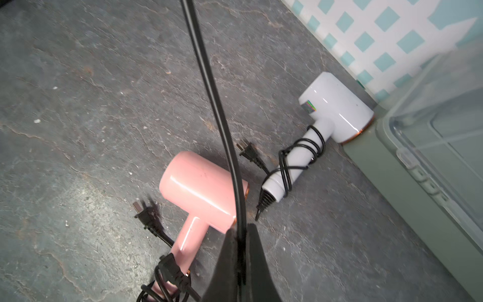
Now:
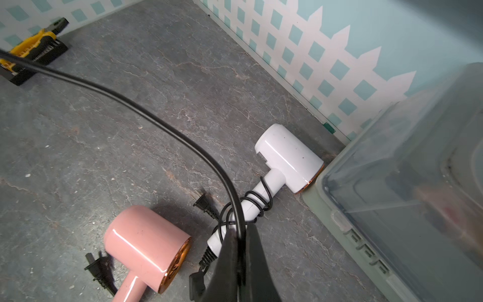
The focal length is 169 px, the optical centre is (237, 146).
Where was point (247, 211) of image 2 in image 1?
[301, 157]
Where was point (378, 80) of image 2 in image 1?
[430, 30]
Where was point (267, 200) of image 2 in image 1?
[320, 146]
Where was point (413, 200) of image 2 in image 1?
out of view
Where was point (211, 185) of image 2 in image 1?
[253, 136]
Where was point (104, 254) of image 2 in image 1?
[148, 204]
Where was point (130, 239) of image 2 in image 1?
[193, 181]
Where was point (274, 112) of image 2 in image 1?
[310, 65]
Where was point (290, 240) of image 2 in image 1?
[332, 187]
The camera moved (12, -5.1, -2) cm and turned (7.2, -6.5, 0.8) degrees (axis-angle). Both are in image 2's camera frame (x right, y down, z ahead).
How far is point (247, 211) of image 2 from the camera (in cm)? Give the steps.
In image 1: (301, 157)
Lens distortion: small
With the camera's turn undone = (301, 157) rotated by (-7.2, 6.5, -0.8) degrees = (326, 179)
Shift in x = 326 - 247 = 79 px
Pixels from centre = 326 - 237 = 89 px
Depth = (focal length * move right - pixels from centre * move ahead) / shift = (169 * 12 - 89 * (-2)) / 79 = (2028 - (-178)) / 79 = 2206 / 79 = 27.9 cm
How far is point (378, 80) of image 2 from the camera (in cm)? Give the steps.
In image 1: (430, 30)
Lens distortion: small, but non-square pixels can throw off triangulation
Estimated depth ≈ 29.5 cm
